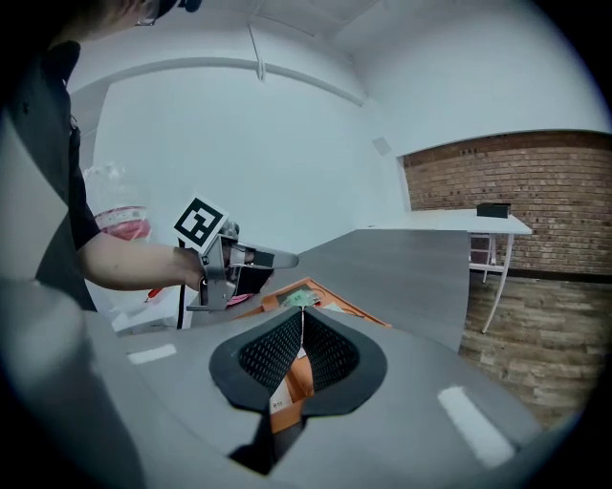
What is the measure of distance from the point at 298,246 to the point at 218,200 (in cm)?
51.2

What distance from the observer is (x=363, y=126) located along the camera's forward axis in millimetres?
1212

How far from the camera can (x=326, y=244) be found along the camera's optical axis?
93.9 cm

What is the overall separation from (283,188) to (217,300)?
0.727 metres

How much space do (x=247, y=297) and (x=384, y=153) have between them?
178.9 centimetres

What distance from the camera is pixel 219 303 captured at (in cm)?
17.9

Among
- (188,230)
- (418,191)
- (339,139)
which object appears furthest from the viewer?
(418,191)

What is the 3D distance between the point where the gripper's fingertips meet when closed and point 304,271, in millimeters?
509

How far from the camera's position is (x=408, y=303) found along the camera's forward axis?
0.278m

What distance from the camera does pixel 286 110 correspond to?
0.768m

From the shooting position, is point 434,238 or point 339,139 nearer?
point 434,238

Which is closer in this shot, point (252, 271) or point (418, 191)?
point (252, 271)

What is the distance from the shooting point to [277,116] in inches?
29.17

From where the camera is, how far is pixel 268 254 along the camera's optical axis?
0.213 metres

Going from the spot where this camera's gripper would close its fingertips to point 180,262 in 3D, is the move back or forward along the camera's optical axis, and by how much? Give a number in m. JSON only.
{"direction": "forward", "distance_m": 0.070}

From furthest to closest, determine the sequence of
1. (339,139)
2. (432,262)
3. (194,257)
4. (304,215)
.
(339,139) > (304,215) > (432,262) > (194,257)

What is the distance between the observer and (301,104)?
0.825m

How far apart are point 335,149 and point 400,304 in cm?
110.8

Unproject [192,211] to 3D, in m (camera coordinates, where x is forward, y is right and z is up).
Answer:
(0.164, -0.151, 0.037)

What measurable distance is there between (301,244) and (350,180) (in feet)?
2.216

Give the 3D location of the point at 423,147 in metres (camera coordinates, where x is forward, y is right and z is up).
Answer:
(1.057, 1.173, 0.915)

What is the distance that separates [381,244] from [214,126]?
1.065 metres

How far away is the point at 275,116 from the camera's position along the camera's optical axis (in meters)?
0.735

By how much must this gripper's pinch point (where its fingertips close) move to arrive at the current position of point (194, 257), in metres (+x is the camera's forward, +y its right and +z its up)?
(0.078, -0.159, 0.025)

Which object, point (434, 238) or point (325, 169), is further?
point (325, 169)

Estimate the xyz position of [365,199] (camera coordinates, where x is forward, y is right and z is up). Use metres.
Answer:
(1.216, 0.539, 0.359)

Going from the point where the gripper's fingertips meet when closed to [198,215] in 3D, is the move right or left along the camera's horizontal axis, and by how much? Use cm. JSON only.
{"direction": "left", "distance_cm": 13.5}
